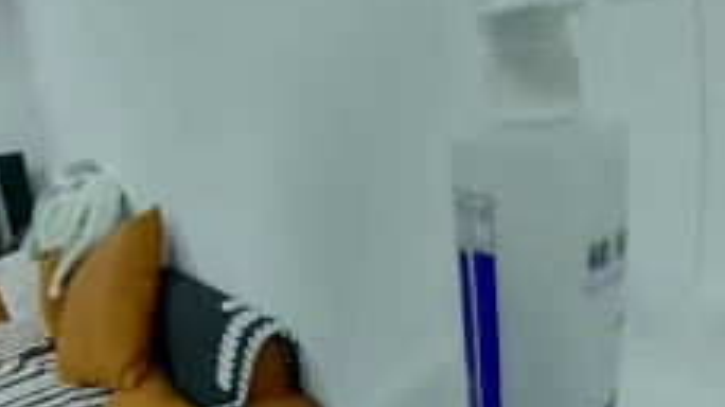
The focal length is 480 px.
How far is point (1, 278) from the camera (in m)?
1.60
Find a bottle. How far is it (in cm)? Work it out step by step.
Position in the image: (535, 287)
Endpoints: (453, 211), (628, 211)
Apparent span = 628 − 453 = 175 px
Real span ≈ 5.2 cm
Depth = focal length × real span ÷ apparent span = 480 × 5.2 ÷ 175 = 14.3 cm
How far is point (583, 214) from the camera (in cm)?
12.8
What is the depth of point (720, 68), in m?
0.23
